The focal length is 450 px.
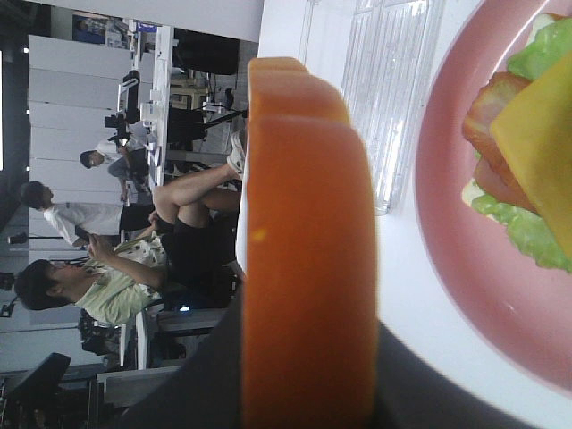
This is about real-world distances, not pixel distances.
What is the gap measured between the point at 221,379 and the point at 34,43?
5.464 meters

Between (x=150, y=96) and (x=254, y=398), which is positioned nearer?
(x=254, y=398)

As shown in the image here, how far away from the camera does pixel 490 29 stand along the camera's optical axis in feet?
0.837

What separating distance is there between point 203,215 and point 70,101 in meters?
3.333

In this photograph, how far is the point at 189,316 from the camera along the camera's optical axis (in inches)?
112.25

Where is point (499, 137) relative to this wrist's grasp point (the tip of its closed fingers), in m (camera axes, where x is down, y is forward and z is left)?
(-0.062, 0.104, -0.106)

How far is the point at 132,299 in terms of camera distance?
211.6 cm

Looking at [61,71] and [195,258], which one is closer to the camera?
[195,258]

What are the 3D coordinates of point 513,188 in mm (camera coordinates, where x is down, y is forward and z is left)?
(-5, 219, -110)

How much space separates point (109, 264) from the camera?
6.596ft

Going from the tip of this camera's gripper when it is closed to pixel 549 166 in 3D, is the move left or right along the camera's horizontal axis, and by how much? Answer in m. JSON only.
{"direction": "right", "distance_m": 0.115}

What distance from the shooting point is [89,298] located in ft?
6.912

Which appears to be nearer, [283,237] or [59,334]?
[283,237]

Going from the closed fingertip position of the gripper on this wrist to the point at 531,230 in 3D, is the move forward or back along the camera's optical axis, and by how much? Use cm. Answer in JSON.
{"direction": "forward", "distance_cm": 9.5}

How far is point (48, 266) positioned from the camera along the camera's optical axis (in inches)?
78.99

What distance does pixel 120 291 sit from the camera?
6.946ft

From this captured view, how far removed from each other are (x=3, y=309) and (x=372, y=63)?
185.74 inches

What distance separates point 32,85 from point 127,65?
953 mm

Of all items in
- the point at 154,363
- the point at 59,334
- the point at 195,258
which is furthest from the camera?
the point at 59,334

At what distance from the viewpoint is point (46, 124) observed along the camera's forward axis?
464.8 cm

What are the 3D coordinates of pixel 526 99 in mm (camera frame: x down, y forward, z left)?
(-46, 213, -114)

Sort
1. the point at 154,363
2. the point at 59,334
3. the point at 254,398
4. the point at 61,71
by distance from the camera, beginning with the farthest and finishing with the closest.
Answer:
1. the point at 61,71
2. the point at 59,334
3. the point at 154,363
4. the point at 254,398

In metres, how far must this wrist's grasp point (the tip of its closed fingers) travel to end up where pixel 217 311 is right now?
2.936

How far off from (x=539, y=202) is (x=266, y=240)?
18.0cm

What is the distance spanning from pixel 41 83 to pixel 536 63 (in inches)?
207.58

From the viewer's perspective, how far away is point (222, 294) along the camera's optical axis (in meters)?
2.807

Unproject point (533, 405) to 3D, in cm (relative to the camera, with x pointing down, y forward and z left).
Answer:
(11.0, 24.0, -13.1)
